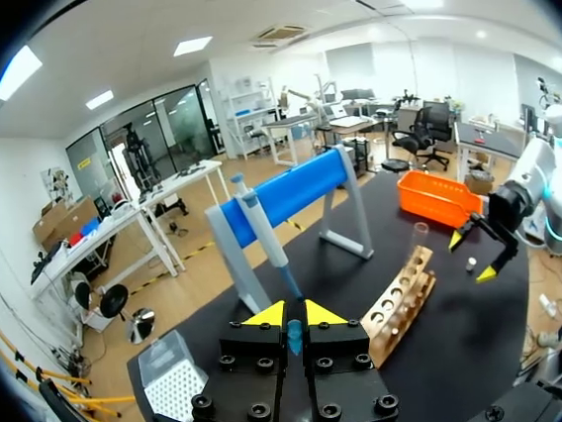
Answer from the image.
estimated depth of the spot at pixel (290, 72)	15.7 ft
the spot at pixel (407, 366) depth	0.8 ft
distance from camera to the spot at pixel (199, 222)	8.3 ft
